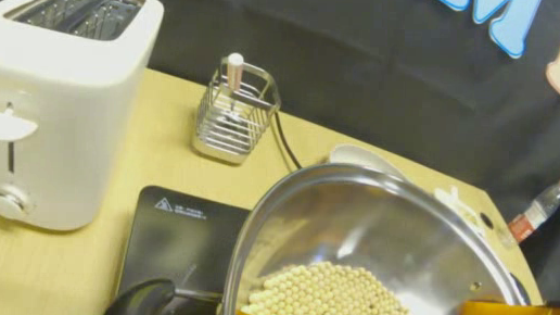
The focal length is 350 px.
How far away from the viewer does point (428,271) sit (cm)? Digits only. 28.3
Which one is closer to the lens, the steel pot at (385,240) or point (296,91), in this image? steel pot at (385,240)
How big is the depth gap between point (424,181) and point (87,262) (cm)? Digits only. 36.5
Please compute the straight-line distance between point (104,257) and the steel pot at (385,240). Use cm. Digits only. 22.0
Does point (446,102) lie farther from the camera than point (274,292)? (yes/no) yes
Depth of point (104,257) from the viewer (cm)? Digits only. 17.9
